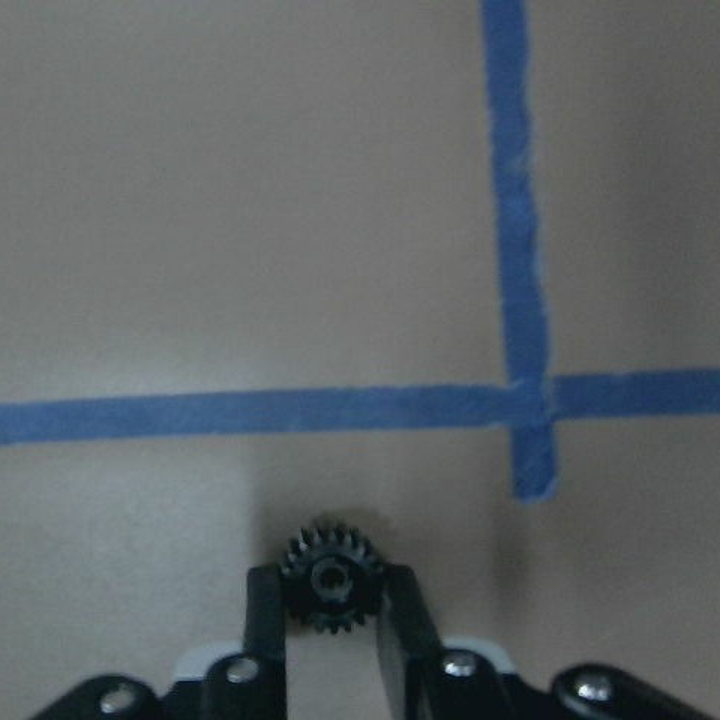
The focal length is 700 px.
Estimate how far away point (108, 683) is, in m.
0.107
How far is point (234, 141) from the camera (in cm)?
16.5
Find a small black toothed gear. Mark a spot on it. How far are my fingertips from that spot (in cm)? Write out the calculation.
Where the fingertips would meet: at (329, 613), depth ~ 16.0 cm
Small black toothed gear: at (332, 573), depth ~ 15.5 cm
Ahead = object depth - fingertip depth = 15.5 - 16.0 = -0.5 cm
Right of the fingertips ~ 0.0 cm
Down from the fingertips ~ -1.1 cm
Total distance = sqrt(ahead**2 + right**2 + down**2) = sqrt((-0.5)**2 + 0.0**2 + (-1.1)**2) = 1.2 cm
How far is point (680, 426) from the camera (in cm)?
15.5
